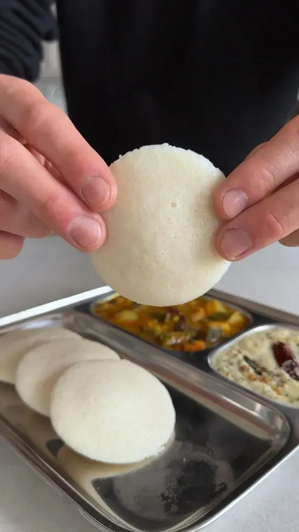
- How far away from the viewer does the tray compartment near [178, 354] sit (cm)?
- In camera coordinates, the tray compartment near [178, 354] has a depth of 44.9 cm.
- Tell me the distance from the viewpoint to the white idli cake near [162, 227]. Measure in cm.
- The range from the camera to the white idli cake near [162, 227] is 31.7 cm.
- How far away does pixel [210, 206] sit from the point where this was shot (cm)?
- Measured from the camera, pixel [210, 206] is 31.9 cm away.
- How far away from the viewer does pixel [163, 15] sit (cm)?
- Pixel [163, 15] sits 58.0 cm from the camera.
